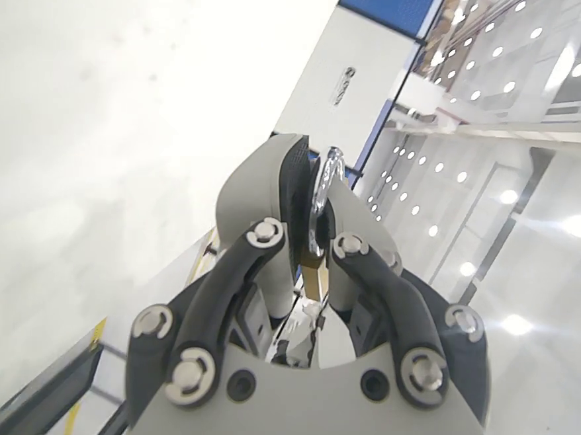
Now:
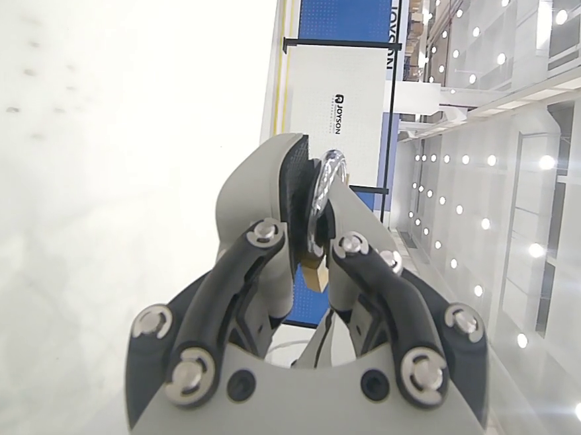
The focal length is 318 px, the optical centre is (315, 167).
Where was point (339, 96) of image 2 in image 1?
[351, 70]
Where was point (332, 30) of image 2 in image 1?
[368, 1]
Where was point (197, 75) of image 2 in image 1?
[273, 52]
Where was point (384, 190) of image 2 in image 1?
[358, 173]
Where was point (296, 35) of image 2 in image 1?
out of view
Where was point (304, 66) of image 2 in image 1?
[331, 29]
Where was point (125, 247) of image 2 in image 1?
[174, 196]
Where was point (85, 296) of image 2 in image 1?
[136, 233]
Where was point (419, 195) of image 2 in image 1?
[384, 184]
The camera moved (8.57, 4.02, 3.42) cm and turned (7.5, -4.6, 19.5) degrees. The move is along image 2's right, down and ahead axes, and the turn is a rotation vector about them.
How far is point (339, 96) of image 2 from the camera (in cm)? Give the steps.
Same point in image 1: (351, 70)
Lens distortion: small
Corrected for the turn = (351, 70) rotated by (-7.5, 4.6, -19.5) degrees = (348, 102)
Parallax in x = 348 − 339 = 9 px, too small to triangulate
Depth ≈ 312.7 cm
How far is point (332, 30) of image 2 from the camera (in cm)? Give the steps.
Same point in image 1: (368, 1)
Lens distortion: small
Corrected for the turn = (368, 1) rotated by (-7.5, 4.6, -19.5) degrees = (341, 37)
Parallax in x = 341 − 332 = 9 px, too small to triangulate
Depth ≈ 310.0 cm
